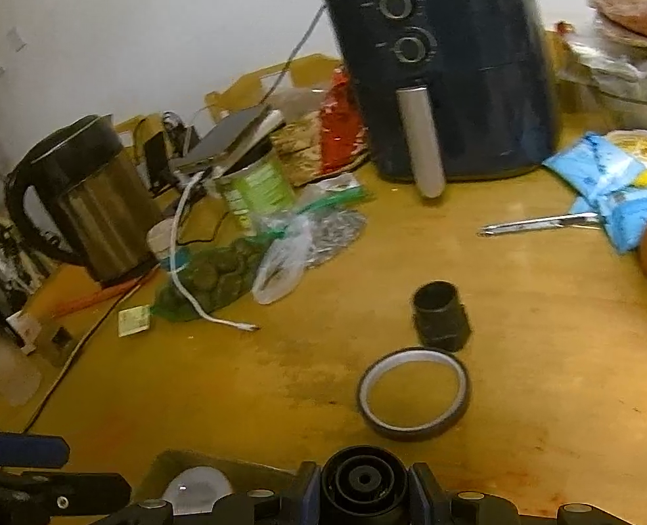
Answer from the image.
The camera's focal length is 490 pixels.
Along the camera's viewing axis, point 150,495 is 29.1cm out.
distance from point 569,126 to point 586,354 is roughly 47.8cm
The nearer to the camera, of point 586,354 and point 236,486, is point 236,486.
